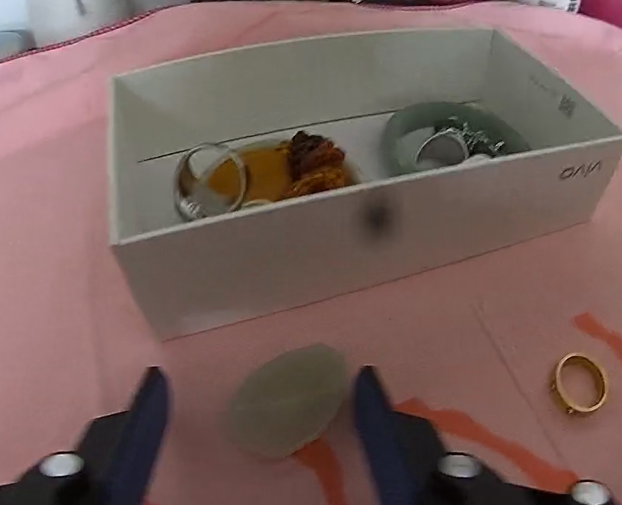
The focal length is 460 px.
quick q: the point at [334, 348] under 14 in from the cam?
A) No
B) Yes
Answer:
B) Yes
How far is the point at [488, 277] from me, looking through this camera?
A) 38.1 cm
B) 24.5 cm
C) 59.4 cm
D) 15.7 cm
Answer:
D) 15.7 cm
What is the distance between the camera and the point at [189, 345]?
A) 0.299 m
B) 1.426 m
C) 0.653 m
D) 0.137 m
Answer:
D) 0.137 m
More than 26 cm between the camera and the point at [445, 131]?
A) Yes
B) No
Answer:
B) No
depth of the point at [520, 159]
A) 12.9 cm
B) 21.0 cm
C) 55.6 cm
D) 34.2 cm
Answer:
A) 12.9 cm
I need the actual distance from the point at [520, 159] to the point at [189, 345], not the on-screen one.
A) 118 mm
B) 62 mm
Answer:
A) 118 mm
